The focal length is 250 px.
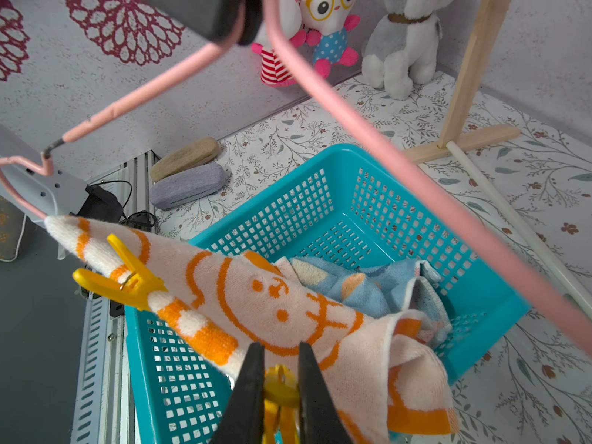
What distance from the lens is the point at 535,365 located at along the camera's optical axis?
27.9cm

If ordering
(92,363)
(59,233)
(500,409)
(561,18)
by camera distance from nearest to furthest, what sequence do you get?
1. (59,233)
2. (500,409)
3. (92,363)
4. (561,18)

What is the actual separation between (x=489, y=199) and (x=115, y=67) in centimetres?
73.7

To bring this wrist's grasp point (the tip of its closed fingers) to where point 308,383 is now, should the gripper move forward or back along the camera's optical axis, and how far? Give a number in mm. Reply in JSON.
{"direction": "back", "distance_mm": 22}

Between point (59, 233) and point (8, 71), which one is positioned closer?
point (59, 233)

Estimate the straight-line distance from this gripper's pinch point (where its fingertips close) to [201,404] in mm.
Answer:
242

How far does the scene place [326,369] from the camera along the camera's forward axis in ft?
0.544

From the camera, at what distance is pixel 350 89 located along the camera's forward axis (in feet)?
2.021

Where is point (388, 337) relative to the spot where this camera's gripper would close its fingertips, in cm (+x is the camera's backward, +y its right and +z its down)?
(-8.2, 6.9, 2.5)

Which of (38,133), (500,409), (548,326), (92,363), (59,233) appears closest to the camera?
(59,233)

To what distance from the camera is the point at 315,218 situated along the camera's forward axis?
1.320ft

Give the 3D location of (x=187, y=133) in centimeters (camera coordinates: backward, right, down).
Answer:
(-65.7, -29.9, -22.7)

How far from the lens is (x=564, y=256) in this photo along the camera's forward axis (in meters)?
0.333

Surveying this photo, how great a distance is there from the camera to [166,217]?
497 mm

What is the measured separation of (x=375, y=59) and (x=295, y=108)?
19.9 cm

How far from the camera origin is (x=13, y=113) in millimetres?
477

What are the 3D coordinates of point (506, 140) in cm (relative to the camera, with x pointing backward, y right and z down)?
(-44.4, 35.7, -12.9)

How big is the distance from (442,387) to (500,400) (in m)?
0.143

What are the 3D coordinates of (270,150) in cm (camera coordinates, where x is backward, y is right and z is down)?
(-55.1, -5.9, -14.9)

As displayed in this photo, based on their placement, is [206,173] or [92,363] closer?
[92,363]

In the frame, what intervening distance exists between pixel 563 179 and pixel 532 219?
0.088 m

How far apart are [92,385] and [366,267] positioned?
0.425m

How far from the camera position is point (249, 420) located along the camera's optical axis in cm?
6.1

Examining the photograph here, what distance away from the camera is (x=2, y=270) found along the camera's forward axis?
49.7 centimetres

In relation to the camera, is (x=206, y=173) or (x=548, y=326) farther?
(x=206, y=173)

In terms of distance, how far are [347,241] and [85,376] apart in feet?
1.429

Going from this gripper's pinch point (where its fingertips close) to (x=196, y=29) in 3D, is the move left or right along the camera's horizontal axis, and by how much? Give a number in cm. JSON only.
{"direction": "left", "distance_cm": 2.3}
